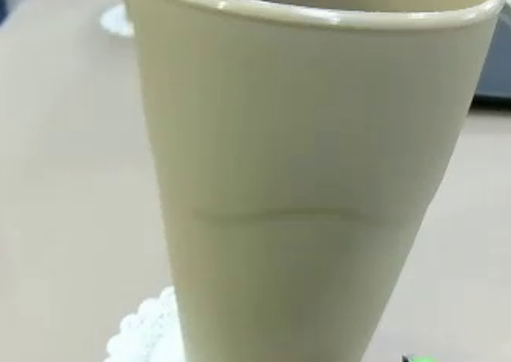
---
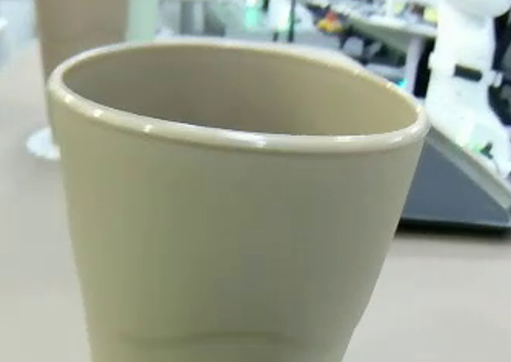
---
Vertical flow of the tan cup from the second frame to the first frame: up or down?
up
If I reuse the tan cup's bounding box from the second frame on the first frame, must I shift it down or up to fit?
up
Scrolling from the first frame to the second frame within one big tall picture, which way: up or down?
up
